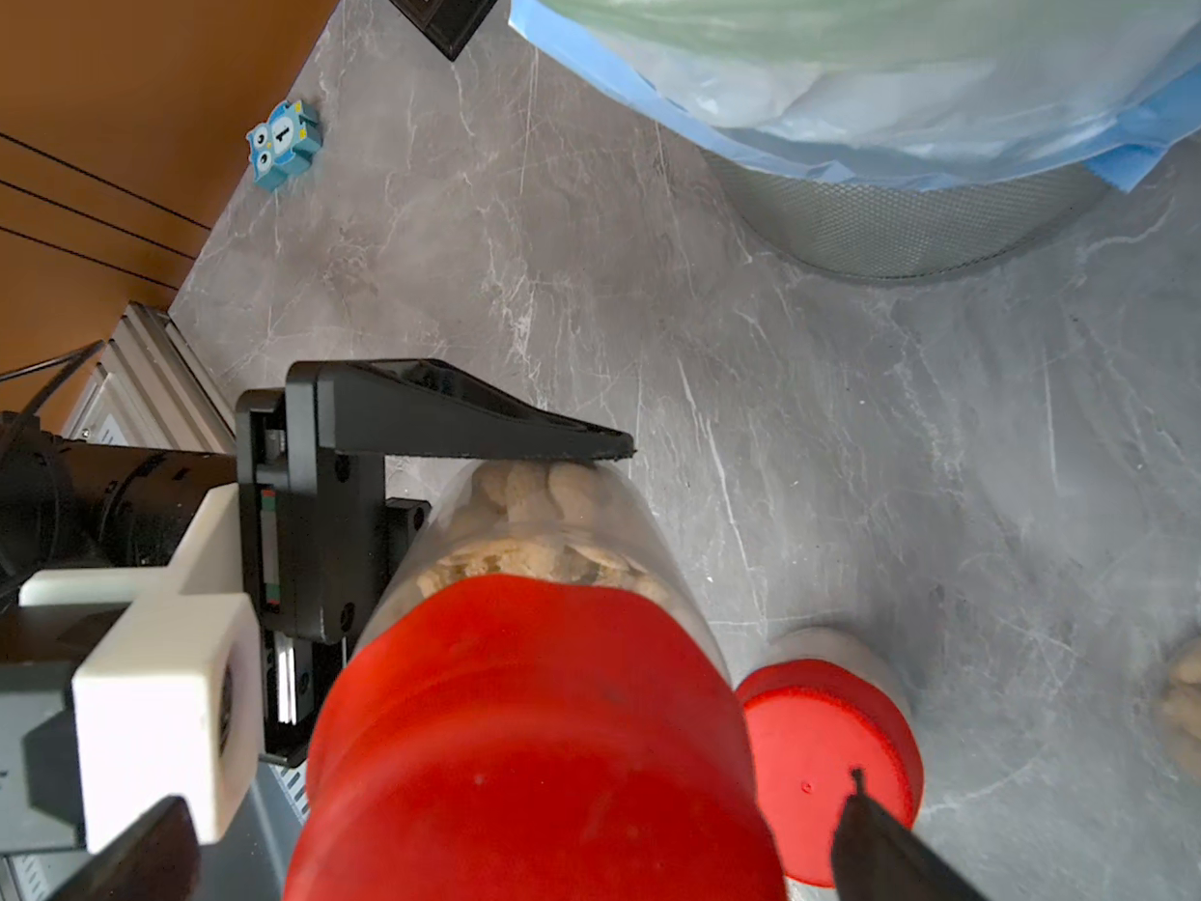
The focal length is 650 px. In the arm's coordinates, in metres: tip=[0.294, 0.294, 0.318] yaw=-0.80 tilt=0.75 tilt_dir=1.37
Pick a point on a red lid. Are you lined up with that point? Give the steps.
Red lid: pixel (826, 726)
Going straight down, the gripper lands at: (518, 832)
Offset right in the image ≈ 0.031 m
Offset up in the image ≈ -0.019 m (measured parallel to the ground, though from here the point appears above the landing spot)
Image right, in the arm's axes = (cos(yaw), sin(yaw)) = (cos(-0.80), sin(-0.80)) = (0.697, -0.717)
Image up, in the arm's axes = (-sin(yaw), cos(yaw)) = (0.717, 0.697)
Move = offset right × image right + offset up × image up = 0.031 × (0.697, -0.717) + (-0.019) × (0.717, 0.697) = (0.008, -0.035) m
Goal = tip + move = (0.294, 0.294) + (0.008, -0.035) = (0.302, 0.259) m
Length of the move = √(0.008² + (-0.035)²) = 0.036 m
Lined up (within 0.02 m)? 0.036 ≥ 0.02, so no
